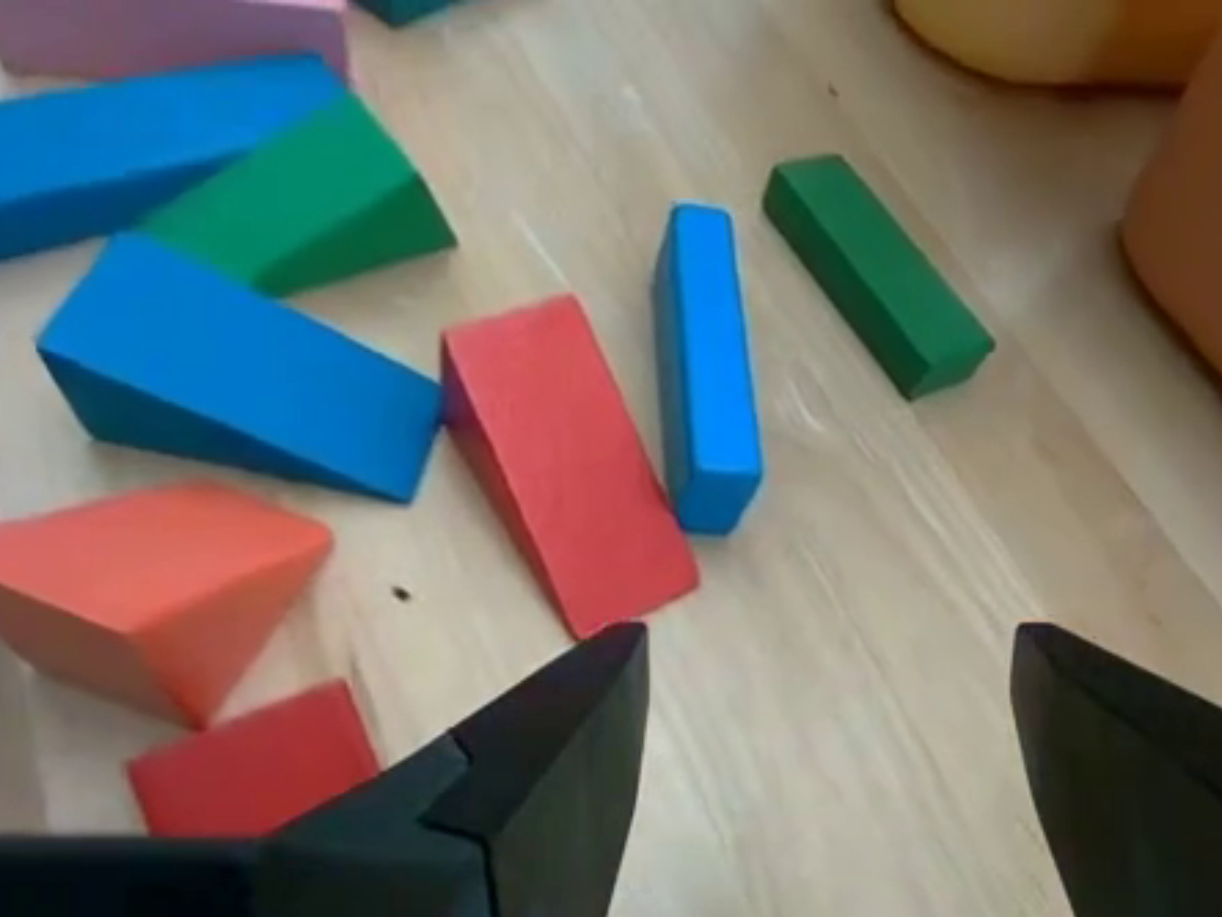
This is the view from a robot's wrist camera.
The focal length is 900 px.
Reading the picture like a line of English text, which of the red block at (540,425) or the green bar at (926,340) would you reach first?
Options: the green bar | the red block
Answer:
the red block
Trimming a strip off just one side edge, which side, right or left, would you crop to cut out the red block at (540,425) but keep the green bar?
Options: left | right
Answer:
left
